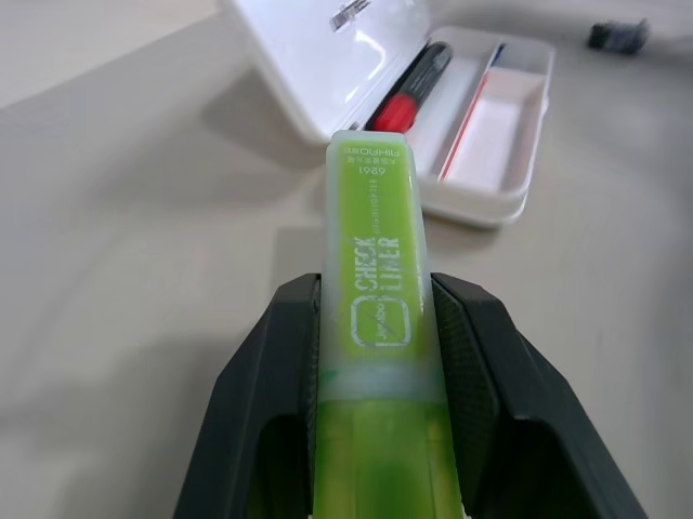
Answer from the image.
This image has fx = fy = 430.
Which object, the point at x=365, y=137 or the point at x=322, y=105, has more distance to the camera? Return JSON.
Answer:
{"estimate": "point at x=322, y=105"}
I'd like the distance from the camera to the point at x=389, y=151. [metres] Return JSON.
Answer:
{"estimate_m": 0.120}
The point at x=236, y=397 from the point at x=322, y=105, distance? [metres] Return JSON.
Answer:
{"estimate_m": 0.170}
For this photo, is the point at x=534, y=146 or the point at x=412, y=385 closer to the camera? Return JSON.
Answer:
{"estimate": "point at x=412, y=385"}
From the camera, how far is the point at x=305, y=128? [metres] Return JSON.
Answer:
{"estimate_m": 0.189}
